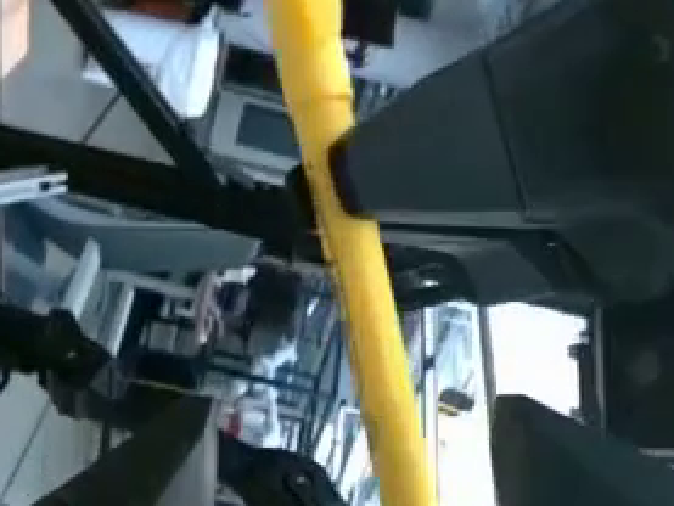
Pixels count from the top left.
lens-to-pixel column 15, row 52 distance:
29.2 inches.
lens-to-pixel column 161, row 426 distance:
3.6 inches.
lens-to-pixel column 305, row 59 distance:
5.2 inches.
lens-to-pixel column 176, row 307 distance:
216.3 inches.
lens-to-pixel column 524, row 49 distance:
5.9 inches.
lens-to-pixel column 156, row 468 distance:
3.1 inches.
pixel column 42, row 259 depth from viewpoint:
70.0 inches.
